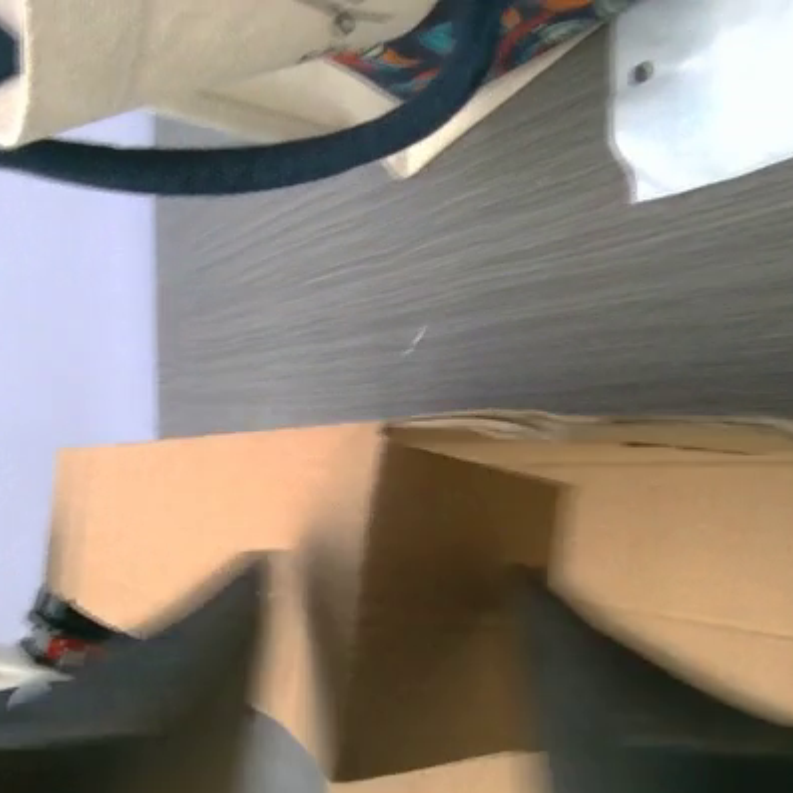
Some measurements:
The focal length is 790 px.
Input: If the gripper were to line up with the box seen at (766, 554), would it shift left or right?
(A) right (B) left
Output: A
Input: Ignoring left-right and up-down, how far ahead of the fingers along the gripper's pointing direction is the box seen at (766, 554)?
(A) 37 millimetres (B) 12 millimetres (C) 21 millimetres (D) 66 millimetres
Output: D
